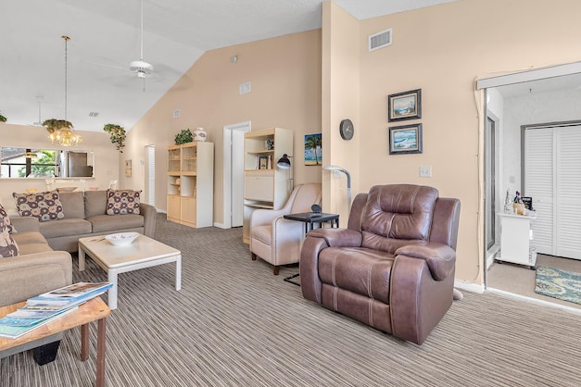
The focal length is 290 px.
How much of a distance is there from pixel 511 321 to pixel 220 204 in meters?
5.22

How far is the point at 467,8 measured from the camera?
116 inches

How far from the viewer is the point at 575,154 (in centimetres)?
378

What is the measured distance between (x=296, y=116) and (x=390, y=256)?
9.68ft

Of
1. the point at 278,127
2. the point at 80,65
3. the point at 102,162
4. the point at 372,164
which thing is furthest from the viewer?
the point at 102,162

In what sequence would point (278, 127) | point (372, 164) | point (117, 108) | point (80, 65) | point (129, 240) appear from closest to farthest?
point (129, 240)
point (372, 164)
point (278, 127)
point (80, 65)
point (117, 108)

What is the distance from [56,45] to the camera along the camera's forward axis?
5.58 metres

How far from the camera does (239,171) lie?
20.6 feet

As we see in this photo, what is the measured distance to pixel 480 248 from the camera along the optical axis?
117 inches

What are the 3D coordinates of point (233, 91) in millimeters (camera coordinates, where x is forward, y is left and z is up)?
(5837, 1143, 2036)

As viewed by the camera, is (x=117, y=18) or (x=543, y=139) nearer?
(x=543, y=139)

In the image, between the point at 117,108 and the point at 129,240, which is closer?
the point at 129,240

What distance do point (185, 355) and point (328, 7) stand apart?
377 cm

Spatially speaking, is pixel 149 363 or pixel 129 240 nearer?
pixel 149 363

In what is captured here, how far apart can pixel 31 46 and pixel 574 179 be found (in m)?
9.02

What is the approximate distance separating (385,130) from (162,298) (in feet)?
10.0

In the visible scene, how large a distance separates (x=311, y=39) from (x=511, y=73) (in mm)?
2703

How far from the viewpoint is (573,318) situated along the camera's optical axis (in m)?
2.38

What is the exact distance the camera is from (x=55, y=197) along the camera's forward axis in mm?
4140

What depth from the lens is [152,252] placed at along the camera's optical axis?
9.37 feet

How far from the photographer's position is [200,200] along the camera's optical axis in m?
6.29

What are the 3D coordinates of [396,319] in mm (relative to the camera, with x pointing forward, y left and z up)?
(1946, -698, -836)

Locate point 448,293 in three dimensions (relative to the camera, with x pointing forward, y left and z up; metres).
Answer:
(2.34, -1.26, -0.79)
